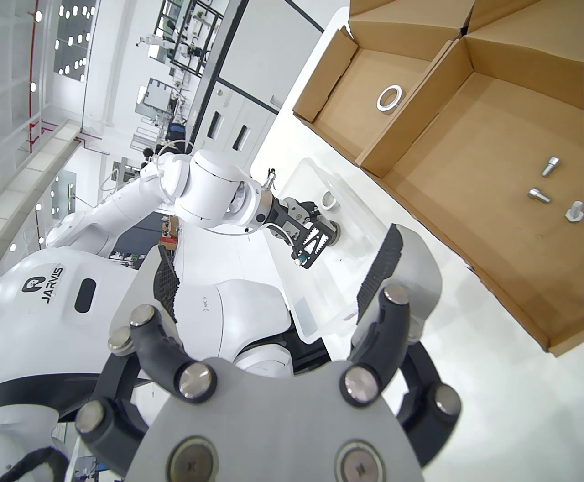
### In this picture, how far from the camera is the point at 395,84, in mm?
Roughly 402 millimetres.

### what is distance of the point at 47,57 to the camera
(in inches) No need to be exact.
It's roughly 157 inches from the lens.

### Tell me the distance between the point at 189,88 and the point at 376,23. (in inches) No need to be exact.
Best guess: 194 inches.

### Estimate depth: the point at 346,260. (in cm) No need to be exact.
It's 43 centimetres away.

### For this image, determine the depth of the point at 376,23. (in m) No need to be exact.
The depth is 0.39 metres.

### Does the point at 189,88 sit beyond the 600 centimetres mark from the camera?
No

